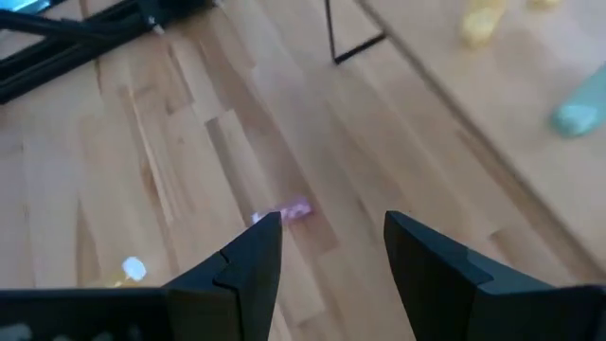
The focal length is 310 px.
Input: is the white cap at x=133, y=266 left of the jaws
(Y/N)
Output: Y
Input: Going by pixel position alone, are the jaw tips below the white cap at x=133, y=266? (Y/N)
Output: N
